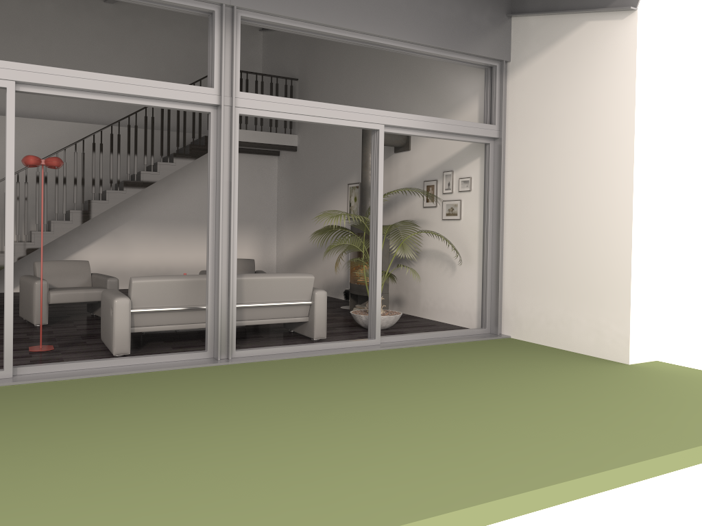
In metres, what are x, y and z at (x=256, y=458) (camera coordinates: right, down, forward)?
(-0.48, 1.10, 3.06)

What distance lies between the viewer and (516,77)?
6.68m

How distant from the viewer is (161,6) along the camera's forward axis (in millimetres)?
5112

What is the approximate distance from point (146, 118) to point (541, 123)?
693 centimetres

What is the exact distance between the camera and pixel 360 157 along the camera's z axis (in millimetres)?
9676

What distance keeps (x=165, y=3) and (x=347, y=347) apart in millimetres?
3470

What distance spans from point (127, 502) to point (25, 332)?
4741mm

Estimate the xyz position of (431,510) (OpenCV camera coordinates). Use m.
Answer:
(0.33, 1.13, 2.52)

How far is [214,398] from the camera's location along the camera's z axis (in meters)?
4.12

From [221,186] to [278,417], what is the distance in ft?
7.32

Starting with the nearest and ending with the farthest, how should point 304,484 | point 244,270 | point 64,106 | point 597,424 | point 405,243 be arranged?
point 304,484
point 597,424
point 405,243
point 244,270
point 64,106

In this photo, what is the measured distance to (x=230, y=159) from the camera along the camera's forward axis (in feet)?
17.3

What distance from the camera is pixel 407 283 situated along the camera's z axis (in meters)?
8.50

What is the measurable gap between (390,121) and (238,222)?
6861 millimetres

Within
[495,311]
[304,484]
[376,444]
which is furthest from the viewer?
[495,311]

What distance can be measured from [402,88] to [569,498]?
22.0ft

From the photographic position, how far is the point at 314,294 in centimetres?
626

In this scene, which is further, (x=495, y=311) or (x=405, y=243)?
(x=405, y=243)

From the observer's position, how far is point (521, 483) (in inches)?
111

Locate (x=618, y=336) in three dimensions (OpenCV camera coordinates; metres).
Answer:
(2.43, 0.89, 5.54)

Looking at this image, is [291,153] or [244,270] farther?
[291,153]

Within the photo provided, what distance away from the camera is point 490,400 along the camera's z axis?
4.20 meters

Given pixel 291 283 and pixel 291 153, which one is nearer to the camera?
pixel 291 283
